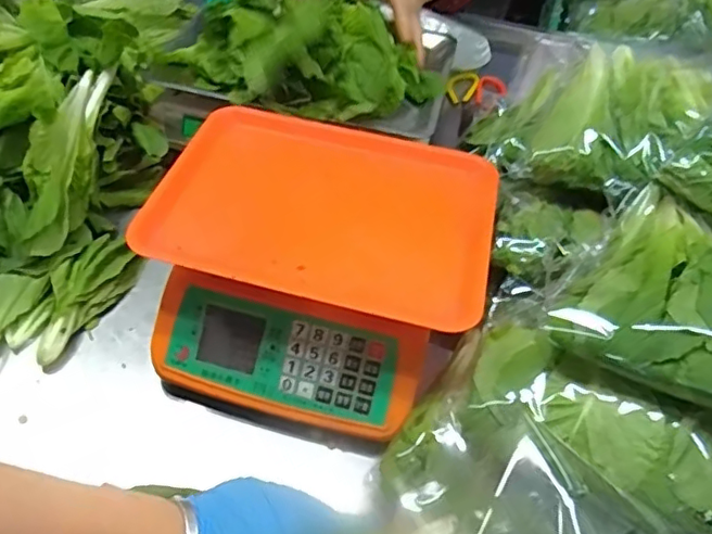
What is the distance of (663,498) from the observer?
41.4 centimetres

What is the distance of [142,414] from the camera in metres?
0.58

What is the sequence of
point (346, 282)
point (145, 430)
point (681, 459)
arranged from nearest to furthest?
point (681, 459) < point (346, 282) < point (145, 430)

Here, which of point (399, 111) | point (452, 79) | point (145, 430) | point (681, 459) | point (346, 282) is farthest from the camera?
point (452, 79)

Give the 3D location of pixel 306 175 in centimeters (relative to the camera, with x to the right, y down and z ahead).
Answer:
(-4.7, -8.7, 58.6)

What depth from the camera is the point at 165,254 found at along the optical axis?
20.12 inches

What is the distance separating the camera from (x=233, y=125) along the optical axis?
0.62 meters

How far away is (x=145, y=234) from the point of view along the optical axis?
0.51 m

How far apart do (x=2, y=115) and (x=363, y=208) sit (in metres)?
0.38

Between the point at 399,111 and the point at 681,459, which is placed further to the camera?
the point at 399,111

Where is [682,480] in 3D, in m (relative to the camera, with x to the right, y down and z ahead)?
(0.208, 0.137, 0.412)

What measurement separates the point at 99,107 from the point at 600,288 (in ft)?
1.77

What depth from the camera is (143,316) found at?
611 mm

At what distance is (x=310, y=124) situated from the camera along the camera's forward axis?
2.138ft

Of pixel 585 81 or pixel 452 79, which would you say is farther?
pixel 452 79

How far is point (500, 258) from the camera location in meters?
0.57

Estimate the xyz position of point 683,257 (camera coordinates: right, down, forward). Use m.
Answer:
(0.241, -0.007, 0.476)

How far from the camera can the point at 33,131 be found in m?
0.62

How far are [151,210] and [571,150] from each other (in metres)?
0.38

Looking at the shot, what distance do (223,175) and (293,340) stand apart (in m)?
0.17

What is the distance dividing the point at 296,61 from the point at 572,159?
0.967 feet

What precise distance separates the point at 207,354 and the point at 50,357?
0.518 feet
